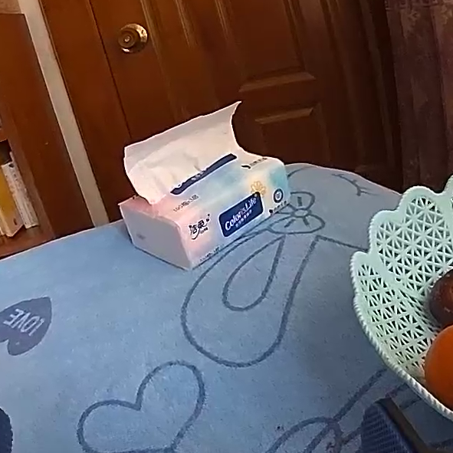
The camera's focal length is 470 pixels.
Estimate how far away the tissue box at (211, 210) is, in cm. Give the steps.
Real span ≈ 6.4 cm
Endpoints: (196, 175), (226, 244)
Span in pixels = √((226 − 196)² + (244 − 175)²) = 75 px
Depth = focal length × real span ÷ span in pixels = 470 × 6.4 ÷ 75 = 40.1 cm
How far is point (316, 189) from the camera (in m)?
0.438
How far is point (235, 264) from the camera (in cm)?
36.2
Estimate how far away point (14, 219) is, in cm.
108.4
